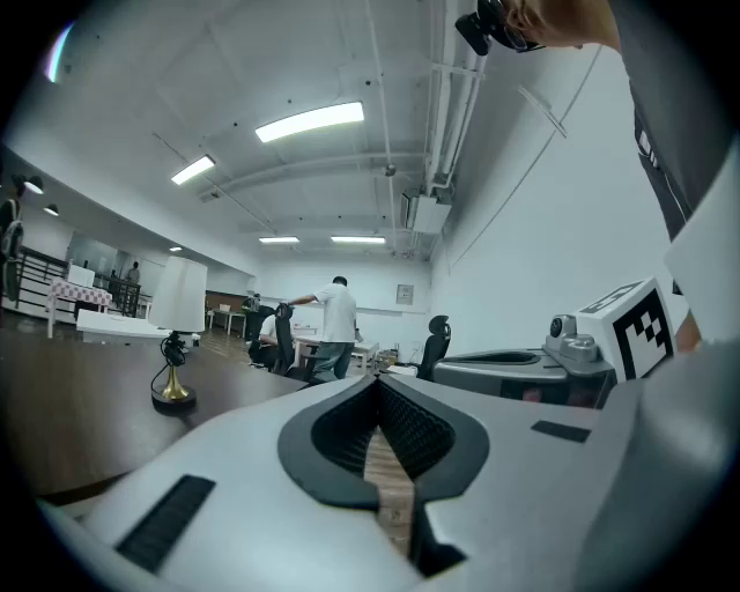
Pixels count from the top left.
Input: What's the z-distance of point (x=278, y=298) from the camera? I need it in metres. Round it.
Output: Roughly 4.73 m.
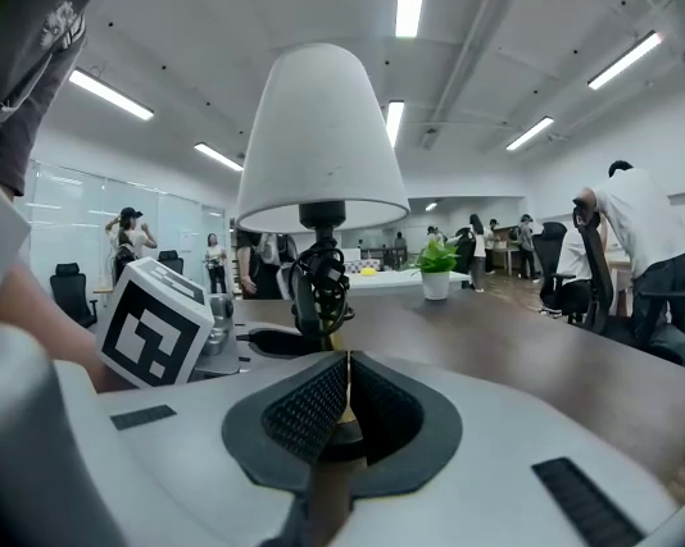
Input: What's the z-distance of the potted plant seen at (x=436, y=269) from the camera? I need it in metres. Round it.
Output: Roughly 0.62 m.
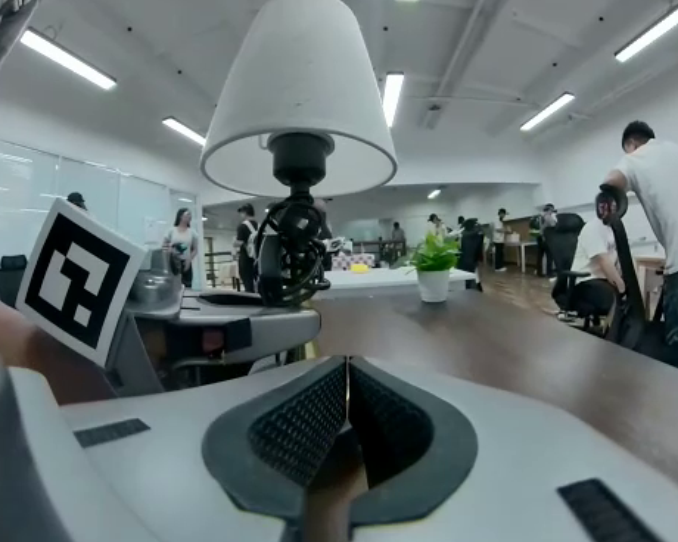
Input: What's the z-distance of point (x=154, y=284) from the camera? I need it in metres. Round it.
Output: Roughly 0.12 m.
